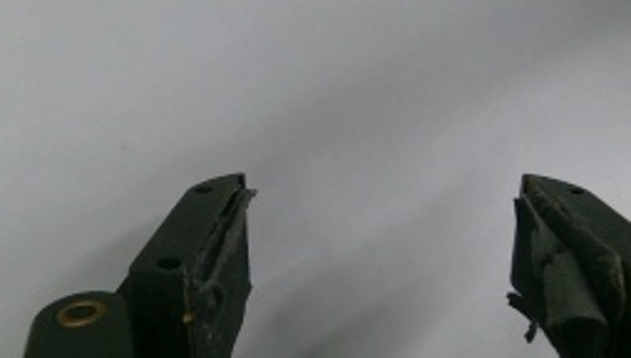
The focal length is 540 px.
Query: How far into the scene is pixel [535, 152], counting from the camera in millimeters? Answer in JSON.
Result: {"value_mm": 151}
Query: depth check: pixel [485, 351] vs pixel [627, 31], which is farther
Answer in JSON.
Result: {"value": "pixel [627, 31]"}
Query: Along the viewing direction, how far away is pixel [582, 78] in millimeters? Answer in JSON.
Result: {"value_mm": 164}
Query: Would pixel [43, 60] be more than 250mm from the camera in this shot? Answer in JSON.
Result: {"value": false}
